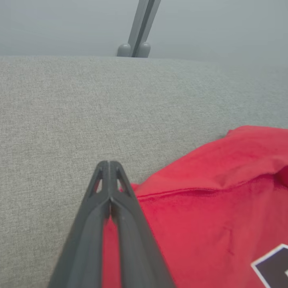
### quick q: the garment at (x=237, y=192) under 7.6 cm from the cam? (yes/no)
No

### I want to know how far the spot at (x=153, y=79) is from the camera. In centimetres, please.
Its depth is about 29.8 cm.

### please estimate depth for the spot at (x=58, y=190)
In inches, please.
6.0 in, roughly.

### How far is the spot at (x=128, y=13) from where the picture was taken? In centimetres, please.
53.6 cm.

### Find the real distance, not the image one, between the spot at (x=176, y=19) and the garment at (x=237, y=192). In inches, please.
Estimated: 23.8 in.

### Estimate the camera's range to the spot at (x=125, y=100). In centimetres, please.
Around 24.6 cm.

